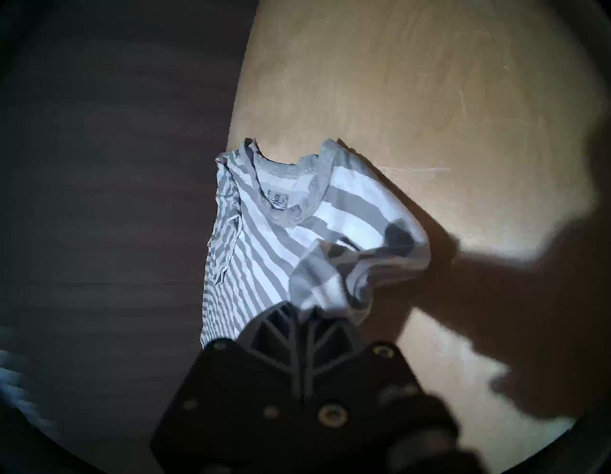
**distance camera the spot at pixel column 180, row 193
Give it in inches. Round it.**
That's 37 inches.

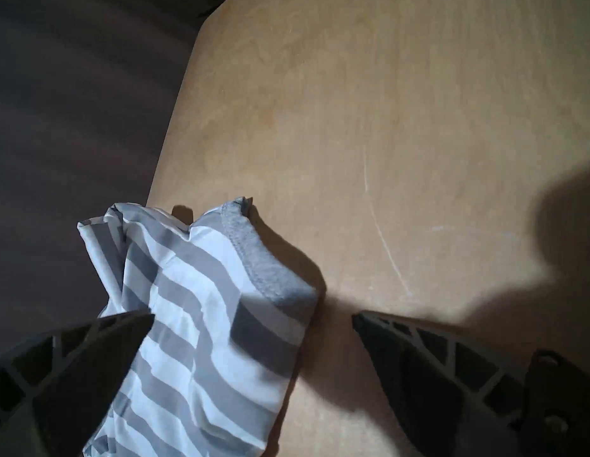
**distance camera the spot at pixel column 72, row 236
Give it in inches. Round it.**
That's 27 inches.

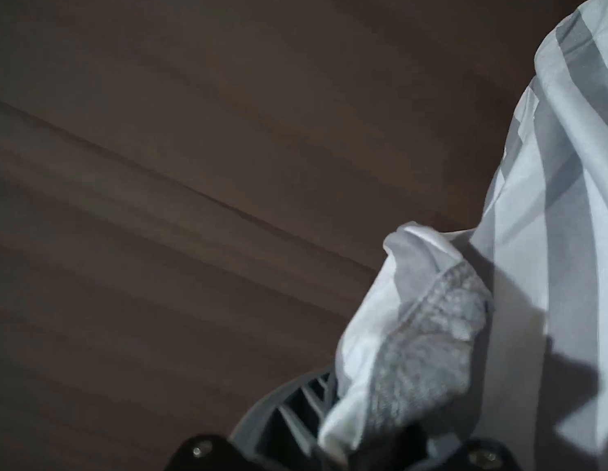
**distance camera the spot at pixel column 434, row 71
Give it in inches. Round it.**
That's 27 inches.

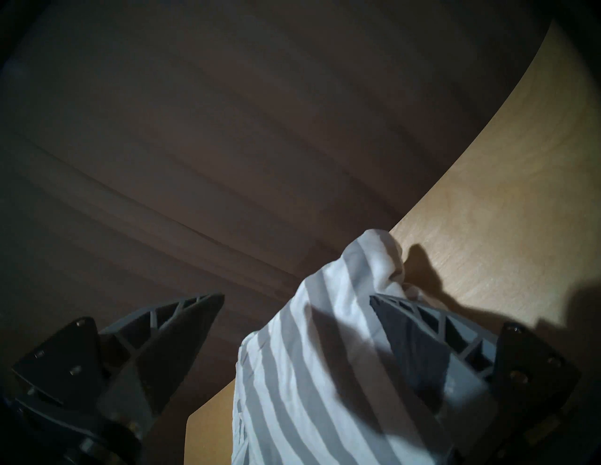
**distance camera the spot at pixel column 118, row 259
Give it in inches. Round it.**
That's 32 inches.

